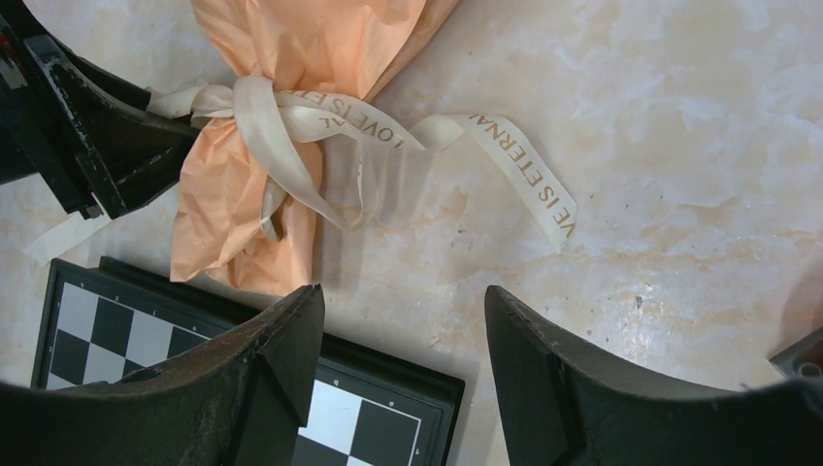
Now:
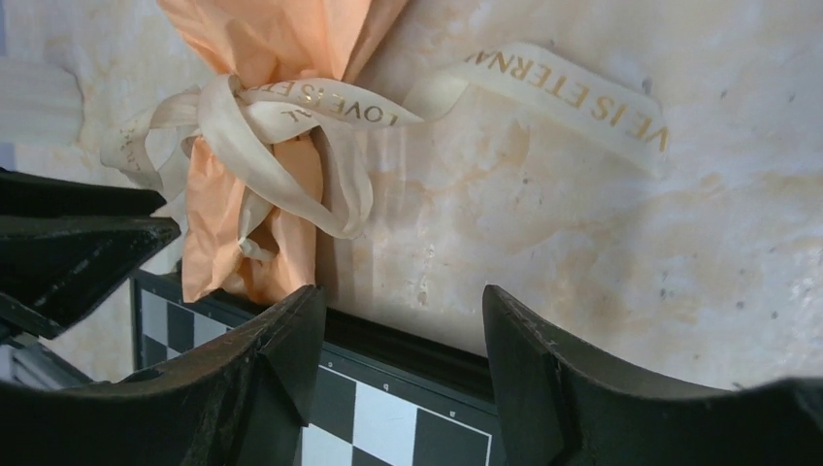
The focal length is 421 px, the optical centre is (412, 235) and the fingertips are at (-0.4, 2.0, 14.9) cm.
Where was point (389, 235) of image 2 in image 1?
[343, 258]
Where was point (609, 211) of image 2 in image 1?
[517, 261]
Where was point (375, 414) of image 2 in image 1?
[323, 405]
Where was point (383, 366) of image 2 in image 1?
[335, 364]
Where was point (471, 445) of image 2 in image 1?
[404, 429]
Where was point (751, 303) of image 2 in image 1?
[595, 331]
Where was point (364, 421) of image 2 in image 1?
[315, 412]
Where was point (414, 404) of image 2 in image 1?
[359, 396]
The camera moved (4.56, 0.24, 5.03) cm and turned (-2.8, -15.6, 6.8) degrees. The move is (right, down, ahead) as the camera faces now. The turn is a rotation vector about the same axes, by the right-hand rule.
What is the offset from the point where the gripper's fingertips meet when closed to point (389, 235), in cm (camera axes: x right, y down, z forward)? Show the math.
In image 1: (343, 258)
Lens distortion: small
Without the rotation = (343, 258) rotated by (2.8, 15.6, -6.8) degrees = (460, 238)
Parallax in x = 460 - 389 = 71 px
Pixels from centre = 460 - 412 = 48 px
Depth = (focal length × move right - pixels from centre × move ahead) / parallax = (421 × 4.56 - 48 × 5.03) / 71 = (1919.76 - 241.44) / 71 = 1678.32 / 71 = 23.6 cm
Right of the camera = (x - centre x) × depth / focal length = (389 - 412) × 23.6 / 421 = -1.3 cm
Down from the camera = (y - centre y) × depth / focal length = (235 - 235) × 23.6 / 421 = 0.0 cm
Offset = (right, down, depth) - fingertips = (-1.3, 0.0, 23.6) - (-0.4, 2.0, 14.9) = (-0.9, -2.0, 8.7) cm
Between the fingers? no
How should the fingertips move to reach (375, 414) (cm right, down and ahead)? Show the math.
In image 1: (323, 405)
Lens distortion: small
Without the rotation = (323, 405) rotated by (2.8, 15.6, -6.8) degrees = (458, 382)
Parallax in x = 458 - 375 = 83 px
Pixels from centre = 458 - 412 = 46 px
Depth = (focal length × move right - pixels from centre × move ahead) / parallax = (421 × 4.56 - 46 × 5.03) / 83 = (1919.76 - 231.38) / 83 = 1688.38 / 83 = 20.3 cm
Right of the camera = (x - centre x) × depth / focal length = (375 - 412) × 20.3 / 421 = -1.8 cm
Down from the camera = (y - centre y) × depth / focal length = (414 - 235) × 20.3 / 421 = 8.6 cm
Offset = (right, down, depth) - fingertips = (-1.8, 8.6, 20.3) - (-0.4, 2.0, 14.9) = (-1.4, 6.6, 5.4) cm
Between the fingers? no
